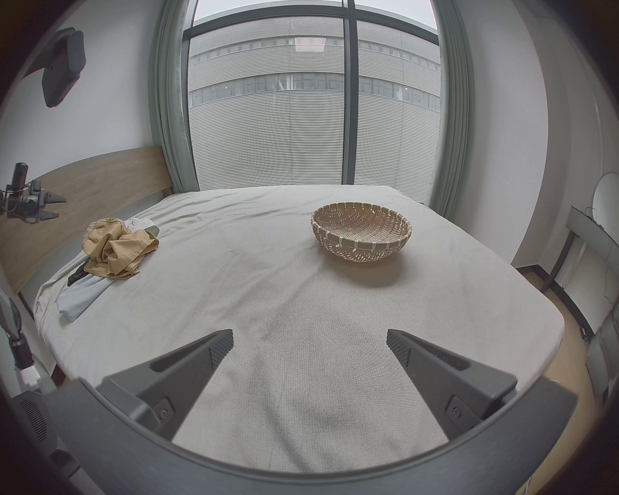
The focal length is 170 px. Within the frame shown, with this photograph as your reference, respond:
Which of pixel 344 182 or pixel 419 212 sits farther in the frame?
pixel 344 182

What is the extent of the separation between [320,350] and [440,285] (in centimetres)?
30.9

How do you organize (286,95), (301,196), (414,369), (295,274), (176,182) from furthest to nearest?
(176,182)
(286,95)
(301,196)
(295,274)
(414,369)

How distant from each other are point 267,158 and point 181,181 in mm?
815

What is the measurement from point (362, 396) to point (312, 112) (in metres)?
1.650

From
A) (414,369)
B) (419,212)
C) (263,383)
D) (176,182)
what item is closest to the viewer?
(414,369)

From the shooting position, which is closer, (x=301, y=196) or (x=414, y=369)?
(x=414, y=369)

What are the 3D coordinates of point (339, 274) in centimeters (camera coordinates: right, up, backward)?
(6.9, -5.9, -36.4)

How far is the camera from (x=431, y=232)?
0.547 m

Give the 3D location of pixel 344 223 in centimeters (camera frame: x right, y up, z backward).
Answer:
(12.1, 8.4, -56.0)

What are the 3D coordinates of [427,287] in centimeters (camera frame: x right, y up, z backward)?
(26.1, -8.7, -31.6)

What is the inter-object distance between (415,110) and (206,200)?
5.901 feet

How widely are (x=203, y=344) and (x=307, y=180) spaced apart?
1538mm

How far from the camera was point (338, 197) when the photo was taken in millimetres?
928

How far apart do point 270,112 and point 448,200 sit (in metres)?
1.793

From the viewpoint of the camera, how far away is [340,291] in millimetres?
320

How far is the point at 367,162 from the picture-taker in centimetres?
128.5

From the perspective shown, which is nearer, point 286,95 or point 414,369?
point 414,369

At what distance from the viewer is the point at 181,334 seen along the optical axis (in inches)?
9.07

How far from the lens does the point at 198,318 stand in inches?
10.36

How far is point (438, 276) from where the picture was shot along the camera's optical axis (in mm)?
345

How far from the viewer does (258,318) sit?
10.55 inches

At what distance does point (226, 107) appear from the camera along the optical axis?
1.088 meters
